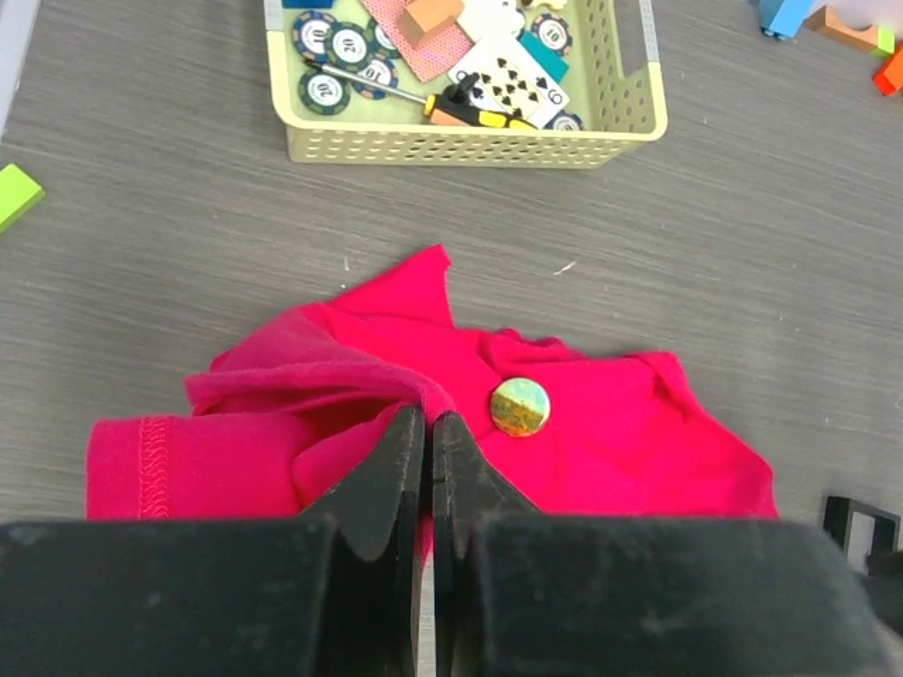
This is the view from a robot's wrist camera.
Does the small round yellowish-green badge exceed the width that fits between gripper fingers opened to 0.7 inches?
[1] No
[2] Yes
2
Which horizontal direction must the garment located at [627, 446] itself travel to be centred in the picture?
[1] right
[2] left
2
